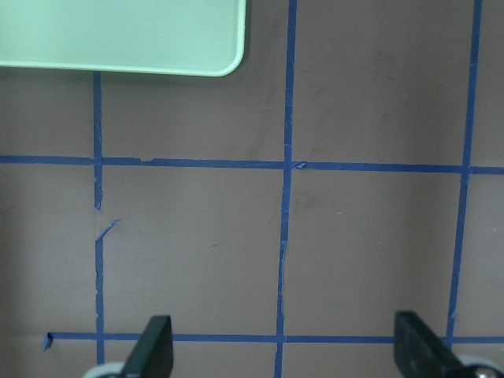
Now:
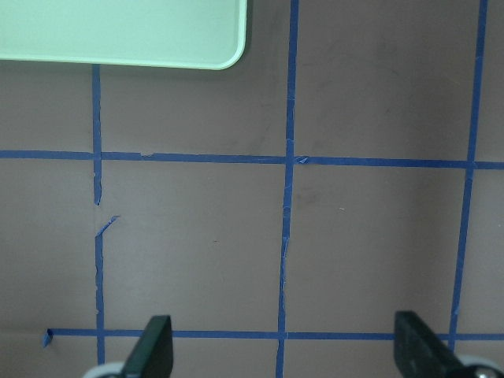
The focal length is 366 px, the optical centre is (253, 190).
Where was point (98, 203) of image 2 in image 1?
[98, 208]
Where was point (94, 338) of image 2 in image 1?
[94, 341]
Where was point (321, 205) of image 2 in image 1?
[319, 210]
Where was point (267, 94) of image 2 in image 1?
[265, 100]
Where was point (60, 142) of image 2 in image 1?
[61, 148]
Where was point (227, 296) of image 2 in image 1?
[226, 300]
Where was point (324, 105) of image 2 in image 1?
[321, 111]
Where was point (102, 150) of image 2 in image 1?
[103, 155]
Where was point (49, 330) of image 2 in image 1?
[49, 334]
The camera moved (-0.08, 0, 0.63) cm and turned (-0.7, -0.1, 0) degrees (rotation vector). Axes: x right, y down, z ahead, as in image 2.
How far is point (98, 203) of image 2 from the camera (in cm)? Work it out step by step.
Same point in image 1: (98, 208)
Lens distortion: small
With the camera's turn undone = (98, 208) rotated by (0.7, 0.1, 0) degrees = (99, 204)
Disparity in x = 99 − 98 = 1 px, too small to triangulate
Depth ≈ 47.5 cm
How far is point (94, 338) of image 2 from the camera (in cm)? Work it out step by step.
Same point in image 1: (94, 341)
Lens distortion: small
With the camera's turn undone = (94, 341) rotated by (0.7, 0.1, 0) degrees = (96, 336)
Disparity in x = 96 − 94 = 2 px, too small to triangulate
Depth ≈ 50.0 cm
